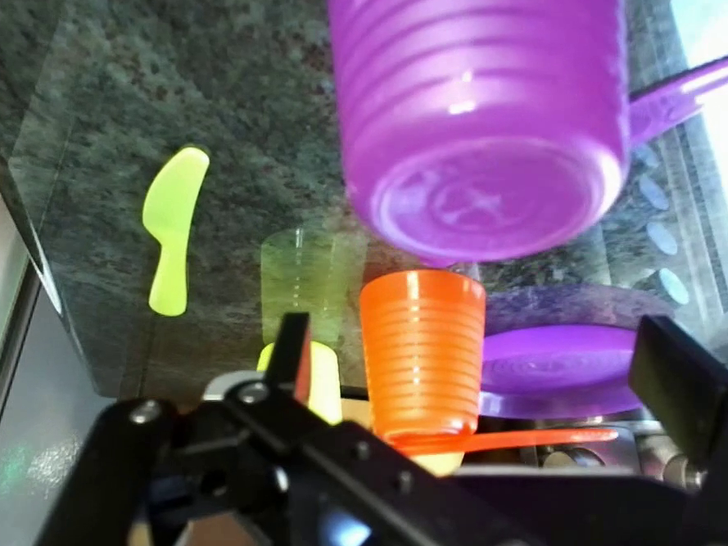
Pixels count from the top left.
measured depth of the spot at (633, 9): 18.1 centimetres
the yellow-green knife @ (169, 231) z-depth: 30.2 centimetres
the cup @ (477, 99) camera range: 10.3 centimetres
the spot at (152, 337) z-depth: 44.6 centimetres
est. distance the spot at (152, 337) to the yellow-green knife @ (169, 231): 17.1 centimetres
